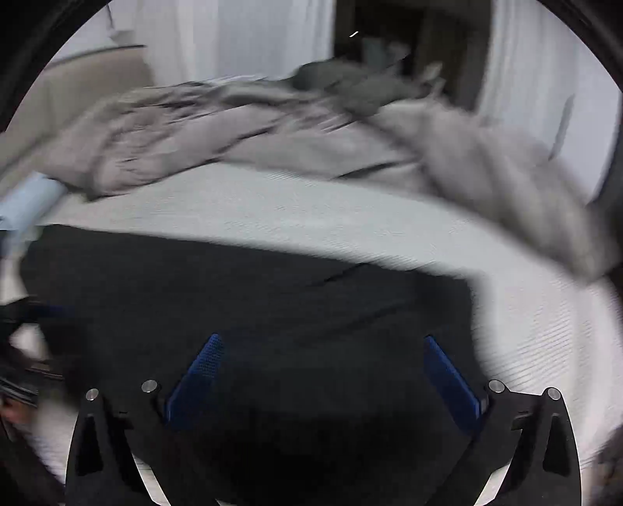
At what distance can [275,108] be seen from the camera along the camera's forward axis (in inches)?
22.14

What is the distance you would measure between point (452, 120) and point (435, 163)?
0.378 feet

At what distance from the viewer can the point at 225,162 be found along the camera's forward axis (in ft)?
1.920

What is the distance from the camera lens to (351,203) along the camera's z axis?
1.430 feet

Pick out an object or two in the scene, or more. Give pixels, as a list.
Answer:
- pants (253, 296)

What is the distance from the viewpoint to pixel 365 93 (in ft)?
1.667

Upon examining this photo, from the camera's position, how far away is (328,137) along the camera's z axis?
509 mm

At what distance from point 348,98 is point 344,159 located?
207 millimetres

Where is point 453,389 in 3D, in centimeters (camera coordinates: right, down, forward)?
(5.3, 4.9, 7.3)

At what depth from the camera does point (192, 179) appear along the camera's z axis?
52.3 centimetres

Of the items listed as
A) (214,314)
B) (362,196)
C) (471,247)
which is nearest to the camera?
(214,314)

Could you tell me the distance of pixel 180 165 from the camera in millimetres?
556

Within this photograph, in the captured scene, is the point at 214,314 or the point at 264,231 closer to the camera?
the point at 214,314

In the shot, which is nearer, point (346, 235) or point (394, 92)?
point (346, 235)

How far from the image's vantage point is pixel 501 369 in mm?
190

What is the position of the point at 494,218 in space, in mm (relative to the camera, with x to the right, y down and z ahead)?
(369, -98, 394)

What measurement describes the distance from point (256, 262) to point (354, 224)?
17.8 cm

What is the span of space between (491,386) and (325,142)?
1.839 feet
